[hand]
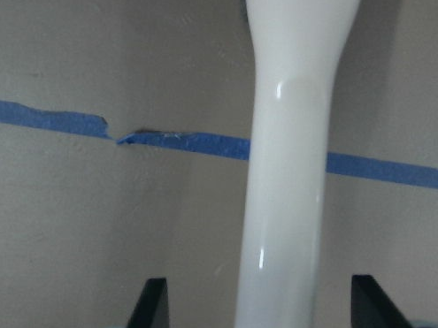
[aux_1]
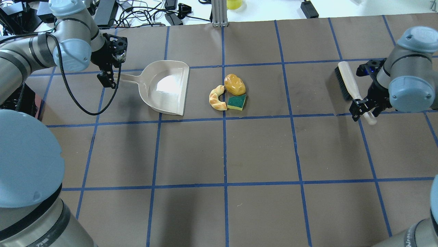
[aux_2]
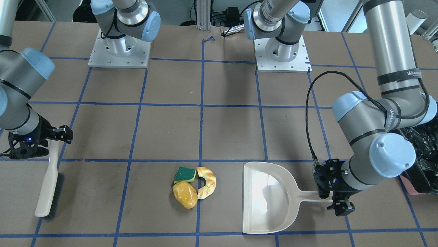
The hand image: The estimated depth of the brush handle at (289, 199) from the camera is 4.9 inches.
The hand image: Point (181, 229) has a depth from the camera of 7.7 inches.
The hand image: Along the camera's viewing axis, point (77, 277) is 8.1 inches out.
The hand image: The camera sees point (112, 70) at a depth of 6.7 inches.
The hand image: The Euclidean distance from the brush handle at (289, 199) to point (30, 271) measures 5.7 inches.
